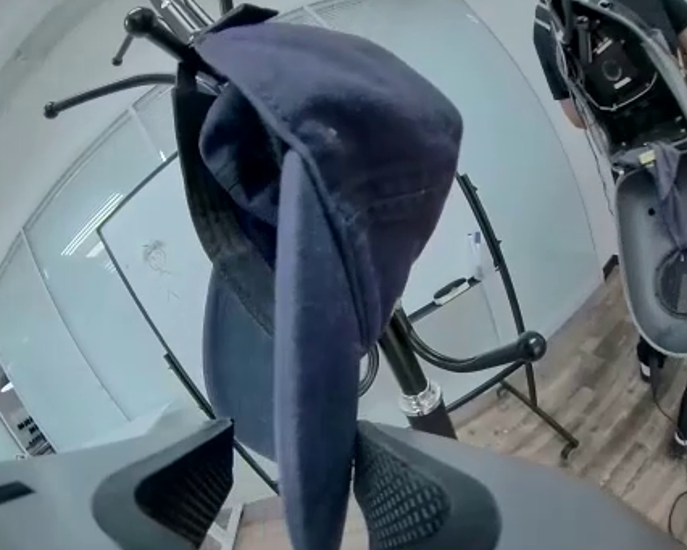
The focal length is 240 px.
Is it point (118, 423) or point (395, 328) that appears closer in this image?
point (395, 328)

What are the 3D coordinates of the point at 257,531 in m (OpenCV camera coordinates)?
(-0.435, 1.516, 0.918)

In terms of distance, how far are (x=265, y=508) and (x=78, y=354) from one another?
1.538m

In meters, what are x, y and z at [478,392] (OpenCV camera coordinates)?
(0.535, 0.431, 0.846)

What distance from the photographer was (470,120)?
1184 mm

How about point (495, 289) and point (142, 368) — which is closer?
point (142, 368)

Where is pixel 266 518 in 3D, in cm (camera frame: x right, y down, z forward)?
(-39.0, 145.9, 99.0)

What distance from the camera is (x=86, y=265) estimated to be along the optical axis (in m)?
0.876

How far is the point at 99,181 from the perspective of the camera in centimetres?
88.0

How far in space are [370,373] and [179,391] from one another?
1225 millimetres

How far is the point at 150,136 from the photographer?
921 millimetres

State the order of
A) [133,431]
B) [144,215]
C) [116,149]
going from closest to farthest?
[144,215], [133,431], [116,149]

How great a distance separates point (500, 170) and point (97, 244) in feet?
7.133

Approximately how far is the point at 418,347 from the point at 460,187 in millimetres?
707

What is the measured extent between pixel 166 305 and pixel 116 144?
3.338 ft

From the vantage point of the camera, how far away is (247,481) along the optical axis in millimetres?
1081

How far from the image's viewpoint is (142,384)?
94.3 centimetres

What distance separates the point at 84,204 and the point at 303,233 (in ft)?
5.329

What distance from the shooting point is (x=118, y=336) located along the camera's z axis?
3.002 feet

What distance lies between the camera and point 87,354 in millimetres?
885

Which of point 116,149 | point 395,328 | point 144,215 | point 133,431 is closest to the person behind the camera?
point 395,328

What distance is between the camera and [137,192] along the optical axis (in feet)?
2.118

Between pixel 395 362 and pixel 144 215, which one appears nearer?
pixel 395 362
